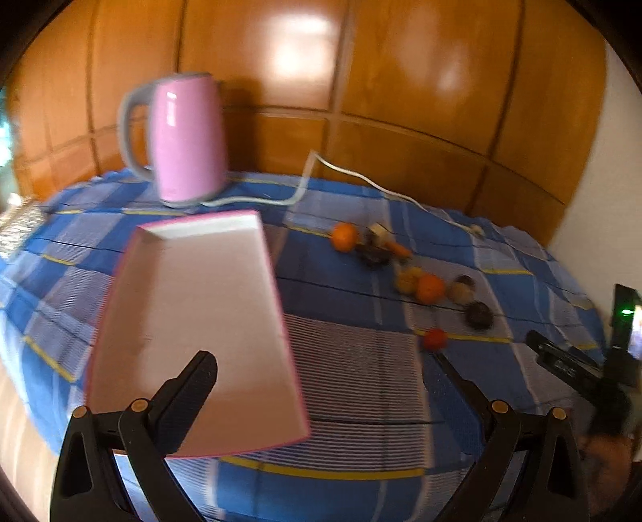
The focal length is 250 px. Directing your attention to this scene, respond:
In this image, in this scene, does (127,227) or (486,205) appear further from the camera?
(486,205)

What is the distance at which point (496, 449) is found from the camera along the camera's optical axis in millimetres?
41

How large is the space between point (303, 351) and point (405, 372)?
10.2 centimetres

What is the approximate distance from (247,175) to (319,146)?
17.0 cm

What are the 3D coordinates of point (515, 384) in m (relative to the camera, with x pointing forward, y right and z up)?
(0.212, 0.242, -0.128)

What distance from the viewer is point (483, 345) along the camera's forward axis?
0.841 ft

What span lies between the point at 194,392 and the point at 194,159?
1.277 ft

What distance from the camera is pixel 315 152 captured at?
1.622ft

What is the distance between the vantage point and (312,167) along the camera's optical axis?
0.515 m

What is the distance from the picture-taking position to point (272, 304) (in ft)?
0.794

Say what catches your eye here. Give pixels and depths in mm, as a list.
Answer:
- pink-rimmed white tray (193, 321): 221 mm
- pink kettle (187, 141): 310 mm
- small red fruit (434, 338): 234 mm
- dark round fruit (478, 314): 269 mm

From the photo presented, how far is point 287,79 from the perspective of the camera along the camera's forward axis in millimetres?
381

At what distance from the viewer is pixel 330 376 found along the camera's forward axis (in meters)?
0.207

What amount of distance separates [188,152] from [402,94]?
426mm

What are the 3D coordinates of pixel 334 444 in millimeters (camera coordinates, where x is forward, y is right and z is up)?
(162, 12, -128)

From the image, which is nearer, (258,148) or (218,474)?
(218,474)

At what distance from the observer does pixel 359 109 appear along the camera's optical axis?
420 mm

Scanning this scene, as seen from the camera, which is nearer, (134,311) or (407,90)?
(134,311)
